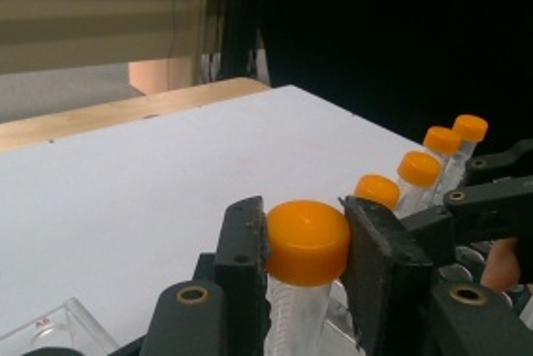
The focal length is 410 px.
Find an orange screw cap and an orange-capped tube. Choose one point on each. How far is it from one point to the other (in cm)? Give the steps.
Orange screw cap: at (419, 168), depth ≈ 21.9 cm
Orange-capped tube: at (307, 225), depth ≈ 8.8 cm
Difference across the image ≈ 8.1 cm
Depth difference = 21.9 − 8.8 = 13.1 cm
Total distance = √(difference across the image² + depth difference²) = √(8.1² + 13.1²) = 15.4 cm
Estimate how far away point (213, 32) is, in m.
1.788
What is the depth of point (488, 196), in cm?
14.4
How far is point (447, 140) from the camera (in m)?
0.253
